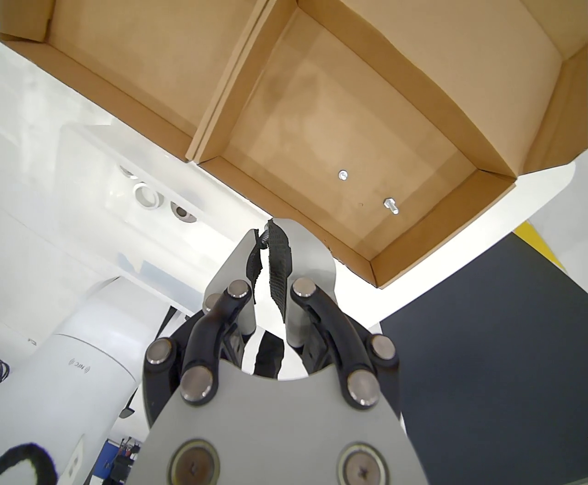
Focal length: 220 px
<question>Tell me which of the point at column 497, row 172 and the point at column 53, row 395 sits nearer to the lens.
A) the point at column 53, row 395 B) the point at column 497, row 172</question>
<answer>B</answer>
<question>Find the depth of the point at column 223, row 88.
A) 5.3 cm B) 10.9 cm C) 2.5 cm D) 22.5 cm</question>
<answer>D</answer>
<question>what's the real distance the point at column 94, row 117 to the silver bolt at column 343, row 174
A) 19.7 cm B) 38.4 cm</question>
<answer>B</answer>
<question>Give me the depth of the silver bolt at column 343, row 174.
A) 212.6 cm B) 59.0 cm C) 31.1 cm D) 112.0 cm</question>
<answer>C</answer>
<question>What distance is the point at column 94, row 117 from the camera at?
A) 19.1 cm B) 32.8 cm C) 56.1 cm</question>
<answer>B</answer>
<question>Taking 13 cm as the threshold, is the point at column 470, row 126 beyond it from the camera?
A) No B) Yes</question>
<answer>B</answer>
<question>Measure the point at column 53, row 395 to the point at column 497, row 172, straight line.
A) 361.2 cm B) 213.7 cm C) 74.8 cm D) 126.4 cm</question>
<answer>C</answer>
